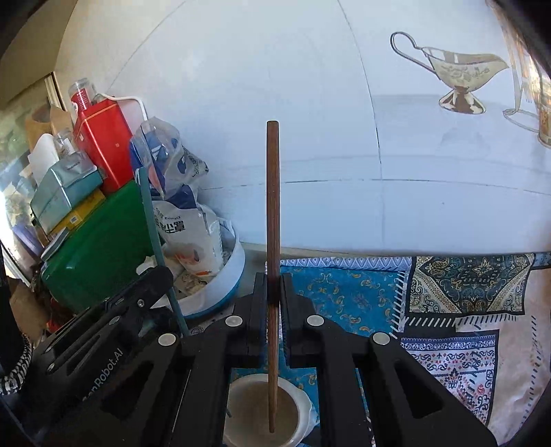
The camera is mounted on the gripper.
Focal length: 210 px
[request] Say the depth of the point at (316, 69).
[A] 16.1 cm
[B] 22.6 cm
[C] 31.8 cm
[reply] [A] 16.1 cm
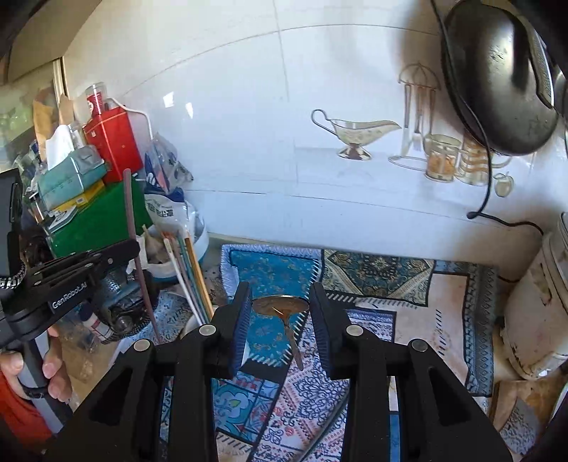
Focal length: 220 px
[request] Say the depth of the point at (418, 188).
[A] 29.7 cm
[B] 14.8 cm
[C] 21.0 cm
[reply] [A] 29.7 cm
